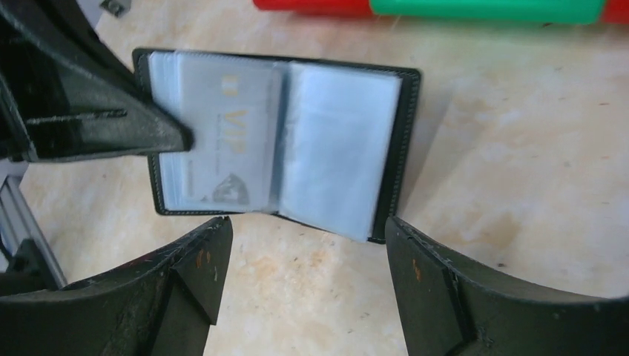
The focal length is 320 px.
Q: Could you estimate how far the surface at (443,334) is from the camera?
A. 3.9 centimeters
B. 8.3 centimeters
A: B
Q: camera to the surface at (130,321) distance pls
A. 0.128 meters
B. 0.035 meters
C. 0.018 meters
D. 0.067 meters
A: D
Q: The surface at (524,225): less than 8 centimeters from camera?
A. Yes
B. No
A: B
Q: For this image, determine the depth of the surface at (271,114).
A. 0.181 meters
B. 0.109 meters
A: A
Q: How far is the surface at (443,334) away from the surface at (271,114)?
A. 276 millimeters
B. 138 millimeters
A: B
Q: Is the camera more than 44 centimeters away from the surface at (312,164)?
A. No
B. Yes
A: A
